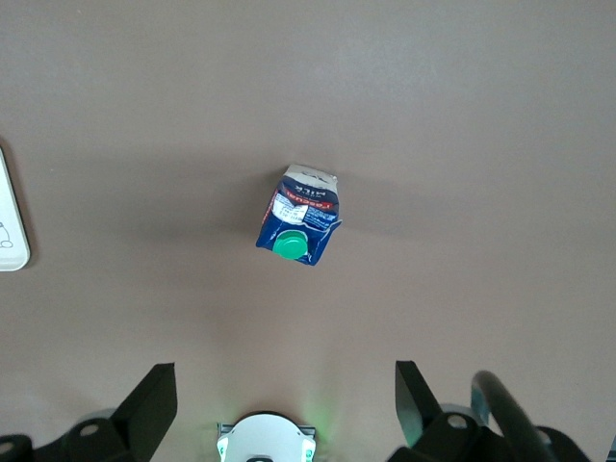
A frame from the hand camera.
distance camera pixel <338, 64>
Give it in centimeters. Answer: 50.8
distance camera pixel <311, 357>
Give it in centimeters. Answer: 66.4
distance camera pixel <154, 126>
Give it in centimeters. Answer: 53.5
